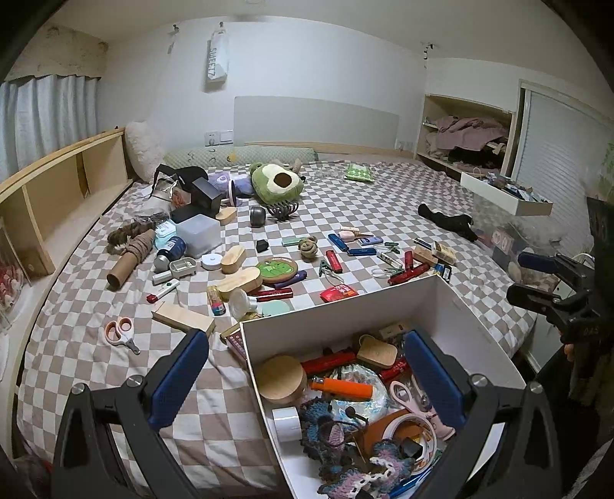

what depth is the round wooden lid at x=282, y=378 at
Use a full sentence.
In camera coordinates, the round wooden lid at x=282, y=378 has a depth of 27.4cm.
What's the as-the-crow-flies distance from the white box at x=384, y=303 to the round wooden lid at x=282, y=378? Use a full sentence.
The round wooden lid at x=282, y=378 lies at a distance from the white box at x=384, y=303 of about 17.4cm.
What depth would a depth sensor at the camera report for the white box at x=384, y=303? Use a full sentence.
Measured from the camera, the white box at x=384, y=303 is 32.4cm away.
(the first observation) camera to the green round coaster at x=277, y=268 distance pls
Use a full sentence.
The green round coaster at x=277, y=268 has a depth from the camera of 51.6cm.
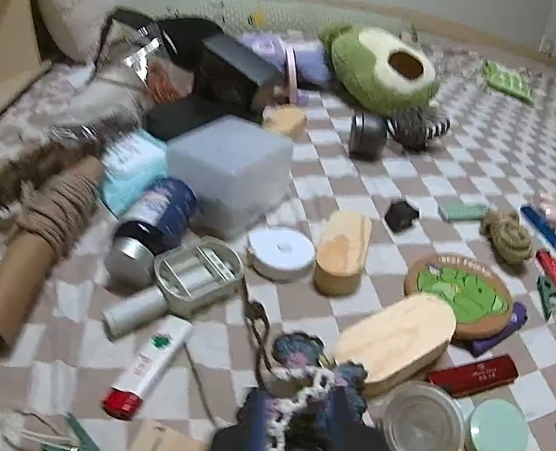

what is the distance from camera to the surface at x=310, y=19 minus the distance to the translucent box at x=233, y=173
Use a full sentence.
The additional distance from the camera to the surface at x=310, y=19, beyond the translucent box at x=233, y=173, is 66.1cm.
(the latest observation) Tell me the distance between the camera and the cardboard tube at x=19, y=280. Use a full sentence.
Relative to the camera, the cardboard tube at x=19, y=280 sits at a depth of 22.2cm.
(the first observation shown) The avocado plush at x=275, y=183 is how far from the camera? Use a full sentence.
The camera depth at the avocado plush at x=275, y=183 is 76.3cm.
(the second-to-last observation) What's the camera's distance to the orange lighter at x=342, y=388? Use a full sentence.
From where the picture was taken, the orange lighter at x=342, y=388 is about 26.8cm away.
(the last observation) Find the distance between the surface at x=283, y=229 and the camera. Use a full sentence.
The surface at x=283, y=229 appears at a camera distance of 32.1cm.
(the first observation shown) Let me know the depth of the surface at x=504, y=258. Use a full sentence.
The distance from the camera to the surface at x=504, y=258 is 57.2cm.
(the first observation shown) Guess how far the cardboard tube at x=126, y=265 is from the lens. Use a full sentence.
The camera sees the cardboard tube at x=126, y=265 at a depth of 42.4cm.
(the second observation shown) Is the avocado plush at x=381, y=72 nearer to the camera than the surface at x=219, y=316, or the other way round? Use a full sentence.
Of the surface at x=219, y=316 and the avocado plush at x=381, y=72, the camera is closer to the surface at x=219, y=316.
